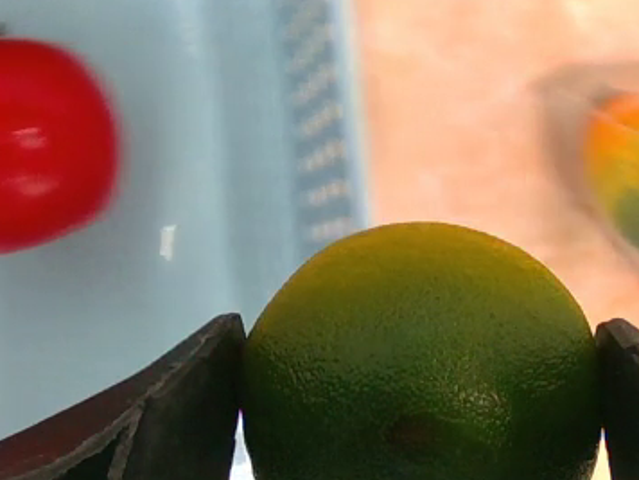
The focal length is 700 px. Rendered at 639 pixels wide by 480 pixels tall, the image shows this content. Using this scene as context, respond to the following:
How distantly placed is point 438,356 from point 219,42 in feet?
0.82

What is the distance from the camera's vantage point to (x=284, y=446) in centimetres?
12.0

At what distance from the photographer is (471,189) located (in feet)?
1.16

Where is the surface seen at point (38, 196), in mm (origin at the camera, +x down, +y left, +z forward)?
(-14, 92, 248)

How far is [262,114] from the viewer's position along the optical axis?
0.33 meters

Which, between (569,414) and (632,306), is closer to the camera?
(569,414)

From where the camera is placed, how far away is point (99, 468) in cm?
8.5

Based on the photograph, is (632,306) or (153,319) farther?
(632,306)

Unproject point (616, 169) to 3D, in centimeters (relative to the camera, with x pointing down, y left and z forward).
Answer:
(-3.3, -13.8, 31.1)

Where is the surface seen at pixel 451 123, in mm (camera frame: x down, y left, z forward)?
(-60, -68, 354)

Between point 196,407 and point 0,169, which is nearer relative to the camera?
point 196,407

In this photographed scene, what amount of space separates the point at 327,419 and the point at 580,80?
31.8 centimetres

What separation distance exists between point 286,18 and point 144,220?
0.11 m

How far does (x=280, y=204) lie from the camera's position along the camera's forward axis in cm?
32.9

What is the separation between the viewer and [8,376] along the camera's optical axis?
0.30 meters

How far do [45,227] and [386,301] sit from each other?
17.4cm

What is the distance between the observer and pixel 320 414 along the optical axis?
0.12 metres

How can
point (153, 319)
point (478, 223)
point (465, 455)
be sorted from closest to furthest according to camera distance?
1. point (465, 455)
2. point (153, 319)
3. point (478, 223)

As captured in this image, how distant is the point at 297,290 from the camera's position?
12.9 centimetres

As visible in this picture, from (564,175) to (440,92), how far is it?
0.270 feet

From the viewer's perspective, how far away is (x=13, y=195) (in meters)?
0.24

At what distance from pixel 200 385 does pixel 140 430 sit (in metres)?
0.02

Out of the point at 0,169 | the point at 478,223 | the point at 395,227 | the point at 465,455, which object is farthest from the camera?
the point at 478,223
